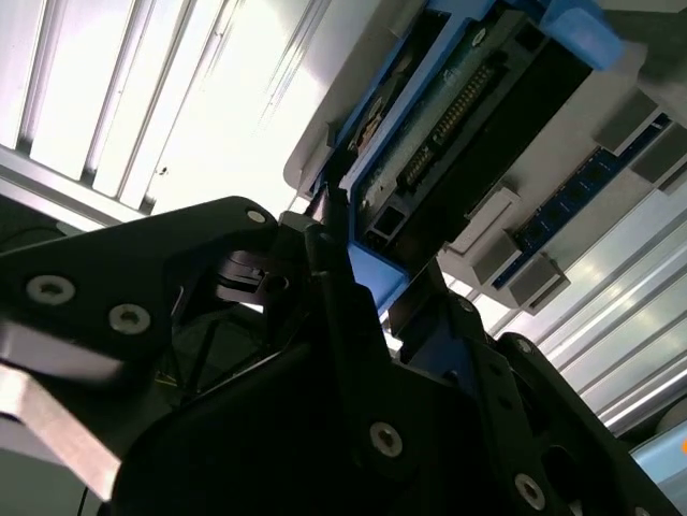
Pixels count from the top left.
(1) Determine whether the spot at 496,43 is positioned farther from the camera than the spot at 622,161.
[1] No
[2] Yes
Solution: 1
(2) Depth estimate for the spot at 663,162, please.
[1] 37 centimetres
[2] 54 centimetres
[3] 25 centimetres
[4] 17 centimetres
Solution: 3
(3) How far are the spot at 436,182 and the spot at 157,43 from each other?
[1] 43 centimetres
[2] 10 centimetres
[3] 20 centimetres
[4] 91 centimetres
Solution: 3
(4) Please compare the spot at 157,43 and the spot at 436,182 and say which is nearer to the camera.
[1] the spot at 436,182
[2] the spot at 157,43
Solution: 1
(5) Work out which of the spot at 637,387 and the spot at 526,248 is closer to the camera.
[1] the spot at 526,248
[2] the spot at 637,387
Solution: 1
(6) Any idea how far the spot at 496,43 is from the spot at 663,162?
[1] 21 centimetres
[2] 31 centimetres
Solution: 1
